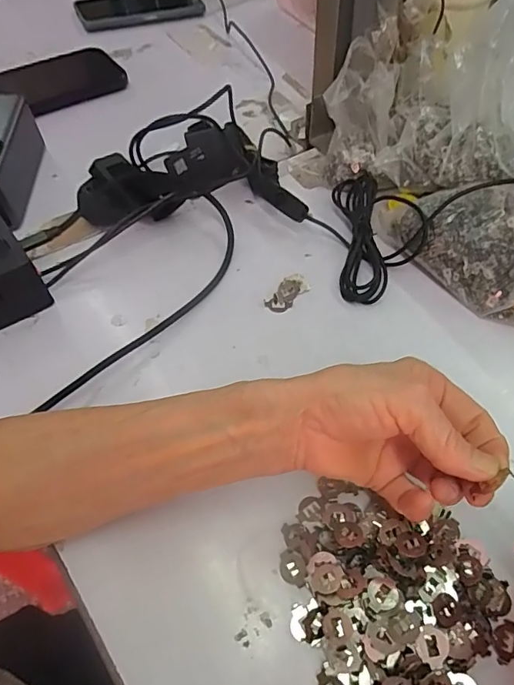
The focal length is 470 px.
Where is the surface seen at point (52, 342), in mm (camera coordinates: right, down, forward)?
(-151, 5, 373)

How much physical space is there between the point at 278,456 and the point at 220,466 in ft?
0.10

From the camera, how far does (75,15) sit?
28.30 inches

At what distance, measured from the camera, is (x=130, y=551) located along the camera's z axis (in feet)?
0.90

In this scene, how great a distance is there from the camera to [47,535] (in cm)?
25.6

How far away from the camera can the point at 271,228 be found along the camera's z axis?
0.45m

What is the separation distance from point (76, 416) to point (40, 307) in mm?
156

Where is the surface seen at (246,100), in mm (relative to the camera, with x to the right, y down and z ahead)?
(-7, -275, 589)

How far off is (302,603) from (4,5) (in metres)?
0.89

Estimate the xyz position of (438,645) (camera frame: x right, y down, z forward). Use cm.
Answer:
(9.3, 15.7, 21.7)

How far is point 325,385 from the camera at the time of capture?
22.6 centimetres

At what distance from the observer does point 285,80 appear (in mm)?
616

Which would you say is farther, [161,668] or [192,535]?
[192,535]

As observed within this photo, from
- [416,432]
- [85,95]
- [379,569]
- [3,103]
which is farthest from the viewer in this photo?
[85,95]

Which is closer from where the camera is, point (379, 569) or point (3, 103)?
point (379, 569)

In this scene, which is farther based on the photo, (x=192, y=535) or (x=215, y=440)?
(x=192, y=535)

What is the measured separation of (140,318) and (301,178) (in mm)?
228

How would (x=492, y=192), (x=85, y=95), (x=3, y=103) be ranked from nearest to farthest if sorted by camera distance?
(x=492, y=192) → (x=3, y=103) → (x=85, y=95)

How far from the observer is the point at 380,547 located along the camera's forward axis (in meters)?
0.25

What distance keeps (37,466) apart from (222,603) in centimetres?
12.4

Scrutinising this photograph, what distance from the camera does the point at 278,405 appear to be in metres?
0.23

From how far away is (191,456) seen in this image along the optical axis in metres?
0.24

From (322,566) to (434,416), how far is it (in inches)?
4.38
